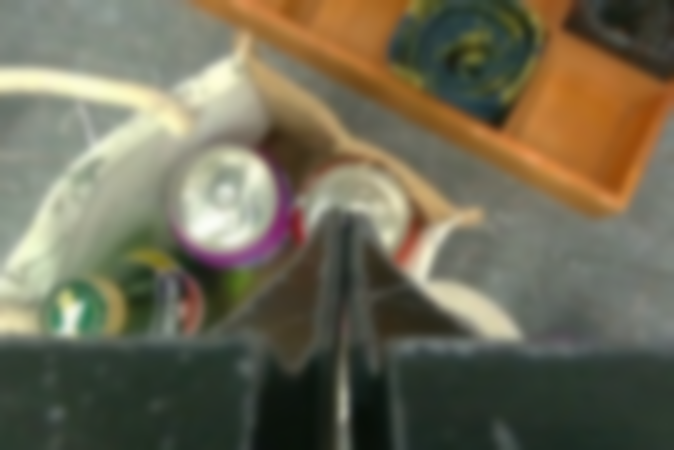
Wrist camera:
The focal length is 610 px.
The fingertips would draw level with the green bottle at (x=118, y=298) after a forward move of 0.9 inches.
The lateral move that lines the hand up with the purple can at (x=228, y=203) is 2.3 inches to the left.
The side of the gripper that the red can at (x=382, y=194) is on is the right.
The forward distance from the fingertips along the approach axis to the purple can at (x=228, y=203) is 3.6 inches.
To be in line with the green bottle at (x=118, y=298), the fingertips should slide 3.4 inches to the left.
